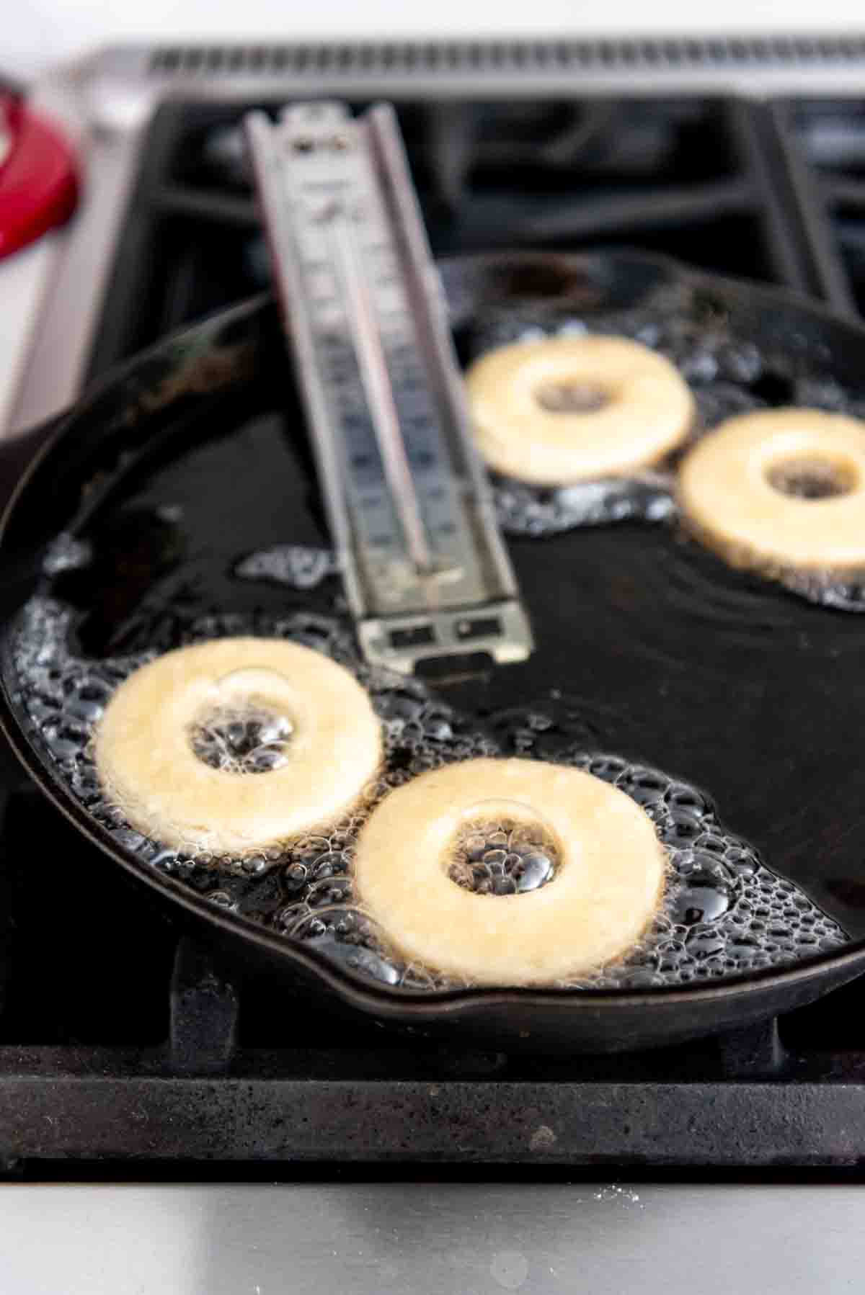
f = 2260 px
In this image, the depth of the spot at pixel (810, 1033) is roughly 59.2 cm.
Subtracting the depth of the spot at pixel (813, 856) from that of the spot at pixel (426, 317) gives 12.2 cm.
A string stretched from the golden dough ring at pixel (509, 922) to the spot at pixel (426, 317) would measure 24.5 cm.
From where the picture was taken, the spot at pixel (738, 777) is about 63.8 cm away.
